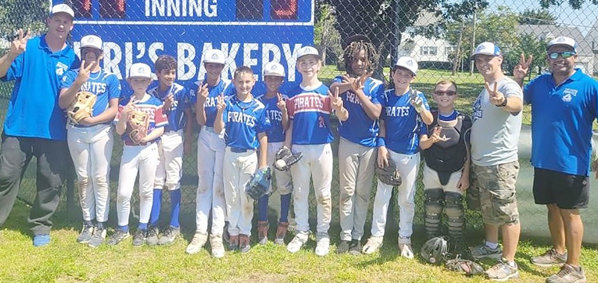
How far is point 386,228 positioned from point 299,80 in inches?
62.0

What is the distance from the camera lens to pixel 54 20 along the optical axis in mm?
4033

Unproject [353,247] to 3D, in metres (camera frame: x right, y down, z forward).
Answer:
(0.45, 0.88, 4.22)

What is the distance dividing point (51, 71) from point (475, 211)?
148 inches

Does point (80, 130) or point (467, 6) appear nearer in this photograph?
point (80, 130)

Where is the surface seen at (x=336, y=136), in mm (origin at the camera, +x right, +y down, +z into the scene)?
(333, -44, 4477)

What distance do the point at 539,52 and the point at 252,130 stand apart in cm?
353

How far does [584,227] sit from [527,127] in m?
0.96

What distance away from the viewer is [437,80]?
444 centimetres

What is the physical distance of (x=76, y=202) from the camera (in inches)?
193

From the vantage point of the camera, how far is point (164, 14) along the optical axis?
4759 mm

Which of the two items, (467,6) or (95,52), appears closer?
(95,52)

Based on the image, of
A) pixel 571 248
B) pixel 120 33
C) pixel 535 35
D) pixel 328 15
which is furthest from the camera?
pixel 328 15

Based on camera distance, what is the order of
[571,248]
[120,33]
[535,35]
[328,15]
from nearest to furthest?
[571,248] < [120,33] < [535,35] < [328,15]

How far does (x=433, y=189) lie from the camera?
3998mm

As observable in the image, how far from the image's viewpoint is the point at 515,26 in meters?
6.12

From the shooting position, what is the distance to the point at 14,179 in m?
4.23

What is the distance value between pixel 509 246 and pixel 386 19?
9.28 ft

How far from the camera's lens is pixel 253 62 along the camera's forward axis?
4779mm

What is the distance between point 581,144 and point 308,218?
7.14ft

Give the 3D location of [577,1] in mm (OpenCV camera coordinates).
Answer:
(2619, -1314, 4768)

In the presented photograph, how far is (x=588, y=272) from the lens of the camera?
3959mm
